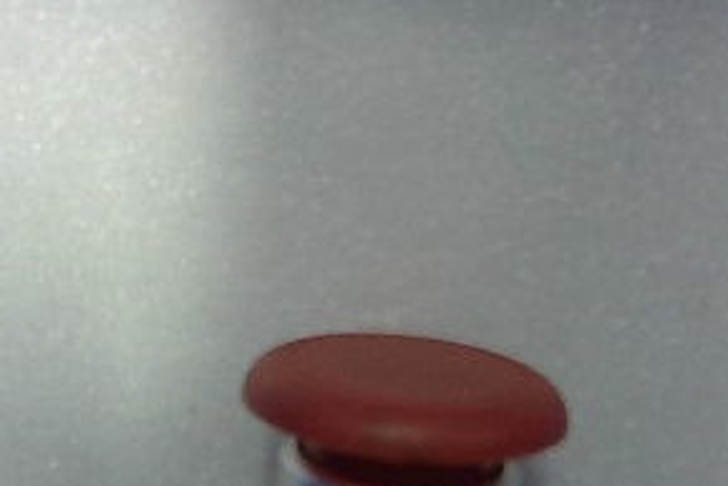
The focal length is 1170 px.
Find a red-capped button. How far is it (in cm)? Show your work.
Location: (386, 399)
Edge pixels: (245, 384), (568, 419)
Apparent size = sqrt((568 - 245)^2 + (419 - 384)^2) = 325 px
Actual size: about 3.8 cm
Distance from the camera = focal length * actual size / apparent size = 1170 * 3.8 / 325 = 13.7 cm
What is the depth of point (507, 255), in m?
0.158
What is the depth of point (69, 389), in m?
0.160
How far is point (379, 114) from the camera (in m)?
0.156
